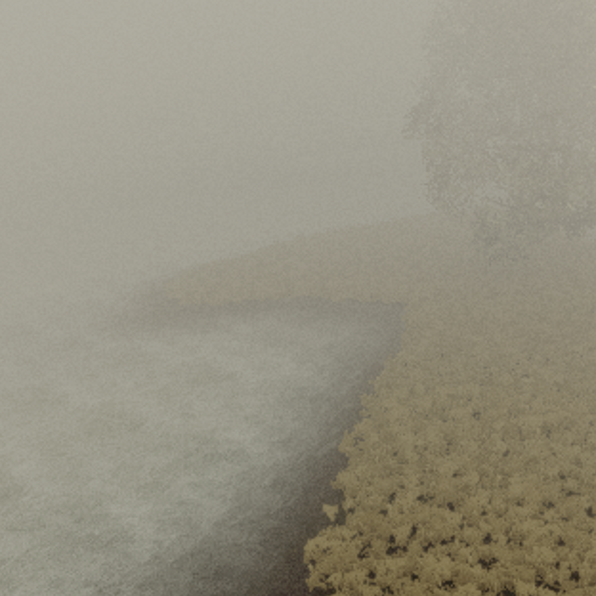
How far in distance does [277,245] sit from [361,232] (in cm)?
841

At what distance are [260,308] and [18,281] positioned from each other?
2428cm

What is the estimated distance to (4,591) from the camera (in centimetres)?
1574

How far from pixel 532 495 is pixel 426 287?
21553 millimetres

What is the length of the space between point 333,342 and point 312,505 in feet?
45.1

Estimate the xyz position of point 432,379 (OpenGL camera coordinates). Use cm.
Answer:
(566, -343, -2479)

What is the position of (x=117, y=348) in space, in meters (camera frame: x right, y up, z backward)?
(-9.14, -2.84, -32.90)

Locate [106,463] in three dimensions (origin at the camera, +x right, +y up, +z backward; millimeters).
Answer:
(-6579, -5848, -21586)

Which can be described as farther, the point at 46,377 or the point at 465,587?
the point at 46,377

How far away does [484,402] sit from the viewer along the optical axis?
858 inches

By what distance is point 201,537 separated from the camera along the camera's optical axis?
16.7 meters

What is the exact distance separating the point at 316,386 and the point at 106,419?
848cm

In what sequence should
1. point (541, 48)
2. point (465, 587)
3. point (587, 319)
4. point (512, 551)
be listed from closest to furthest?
1. point (465, 587)
2. point (512, 551)
3. point (587, 319)
4. point (541, 48)

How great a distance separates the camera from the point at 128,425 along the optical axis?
24.3 metres

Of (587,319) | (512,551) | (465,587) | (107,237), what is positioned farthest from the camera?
(107,237)

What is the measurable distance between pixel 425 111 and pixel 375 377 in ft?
61.6

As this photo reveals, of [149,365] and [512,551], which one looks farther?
[149,365]

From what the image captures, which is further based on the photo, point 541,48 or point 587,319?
point 541,48

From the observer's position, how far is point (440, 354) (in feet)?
89.1

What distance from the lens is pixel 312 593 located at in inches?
548

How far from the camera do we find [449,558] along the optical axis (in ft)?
45.9

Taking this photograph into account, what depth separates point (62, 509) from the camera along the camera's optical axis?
752 inches
